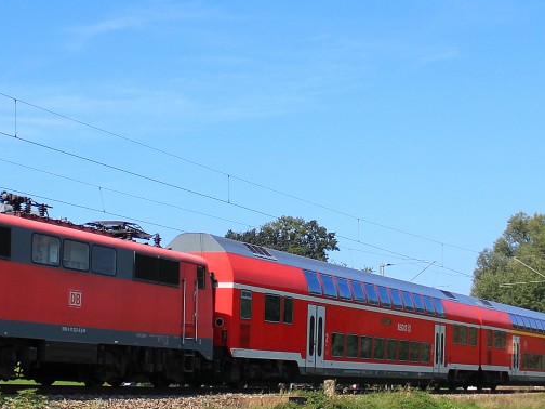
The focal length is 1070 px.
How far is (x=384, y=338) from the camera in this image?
141 feet

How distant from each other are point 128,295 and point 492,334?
2994 centimetres

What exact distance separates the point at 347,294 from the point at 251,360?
646 cm

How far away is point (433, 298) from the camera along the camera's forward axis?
159 feet

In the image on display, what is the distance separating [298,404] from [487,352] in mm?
25303

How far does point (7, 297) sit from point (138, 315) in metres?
5.45

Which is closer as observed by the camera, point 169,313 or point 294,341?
point 169,313

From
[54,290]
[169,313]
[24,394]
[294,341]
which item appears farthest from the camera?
[294,341]

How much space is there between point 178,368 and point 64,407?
9.76 meters

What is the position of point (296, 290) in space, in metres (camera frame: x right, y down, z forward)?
(0.81, 2.94, 36.57)

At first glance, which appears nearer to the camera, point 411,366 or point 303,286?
point 303,286

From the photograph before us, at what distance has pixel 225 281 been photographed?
33.1 meters

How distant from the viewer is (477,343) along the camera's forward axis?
5216cm

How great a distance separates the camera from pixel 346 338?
132 ft

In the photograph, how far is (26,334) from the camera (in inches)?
965

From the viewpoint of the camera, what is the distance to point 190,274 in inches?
1223

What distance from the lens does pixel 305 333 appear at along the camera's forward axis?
122 ft

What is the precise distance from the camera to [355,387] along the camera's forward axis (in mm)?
40183

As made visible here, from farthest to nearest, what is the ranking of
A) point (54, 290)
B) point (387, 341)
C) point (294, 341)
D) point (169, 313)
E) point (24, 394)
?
point (387, 341), point (294, 341), point (169, 313), point (54, 290), point (24, 394)

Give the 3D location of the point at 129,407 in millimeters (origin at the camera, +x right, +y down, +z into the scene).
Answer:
(-3242, 4589, 24062)

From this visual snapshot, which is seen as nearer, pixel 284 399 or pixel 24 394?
pixel 24 394

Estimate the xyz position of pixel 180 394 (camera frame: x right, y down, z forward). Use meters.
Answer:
(-2.58, 5.28, 29.68)

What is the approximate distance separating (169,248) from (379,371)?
523 inches
